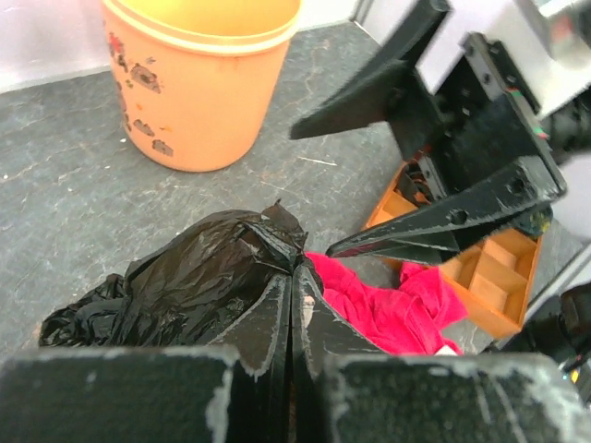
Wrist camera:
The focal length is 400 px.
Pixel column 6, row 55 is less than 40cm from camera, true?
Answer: No.
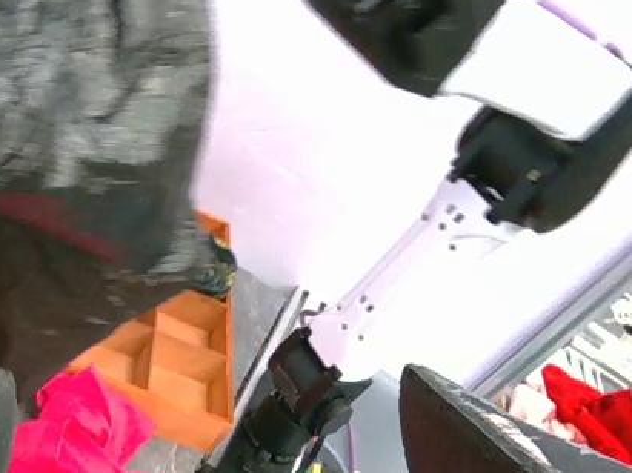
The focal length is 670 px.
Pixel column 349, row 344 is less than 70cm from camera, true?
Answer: Yes.
